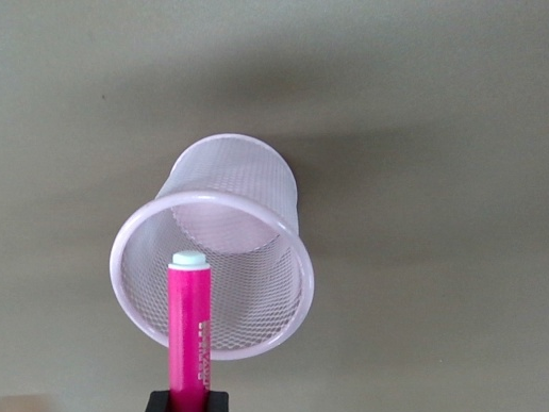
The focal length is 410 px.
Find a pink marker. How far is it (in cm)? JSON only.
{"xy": [190, 270], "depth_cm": 13.8}
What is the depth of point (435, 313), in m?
0.284
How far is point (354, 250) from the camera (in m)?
0.266
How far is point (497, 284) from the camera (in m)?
0.265
